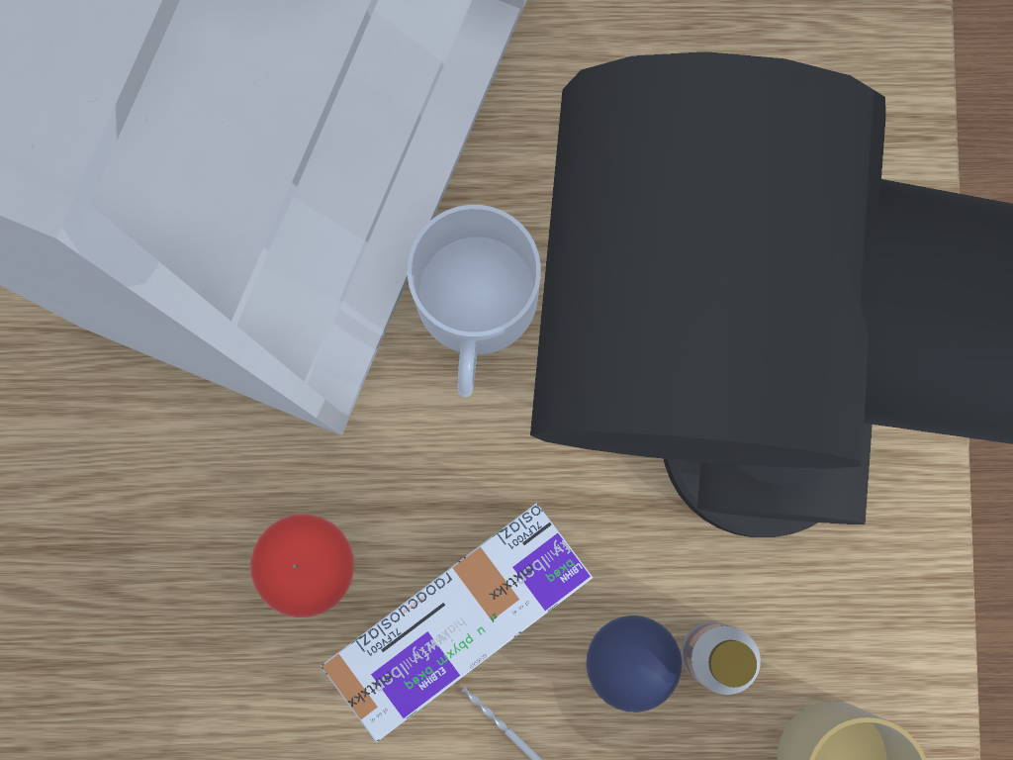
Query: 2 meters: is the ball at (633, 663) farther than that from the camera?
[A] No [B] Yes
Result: A
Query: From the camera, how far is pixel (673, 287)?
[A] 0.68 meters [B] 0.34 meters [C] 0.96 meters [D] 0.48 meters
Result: D
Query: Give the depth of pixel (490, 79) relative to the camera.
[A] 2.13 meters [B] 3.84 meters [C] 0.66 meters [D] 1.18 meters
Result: D
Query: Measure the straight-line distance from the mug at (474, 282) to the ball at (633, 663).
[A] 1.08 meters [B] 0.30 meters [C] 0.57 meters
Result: B
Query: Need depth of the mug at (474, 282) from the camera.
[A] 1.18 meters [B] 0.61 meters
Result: A
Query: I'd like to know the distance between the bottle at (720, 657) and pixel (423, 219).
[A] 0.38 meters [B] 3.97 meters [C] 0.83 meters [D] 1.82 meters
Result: A
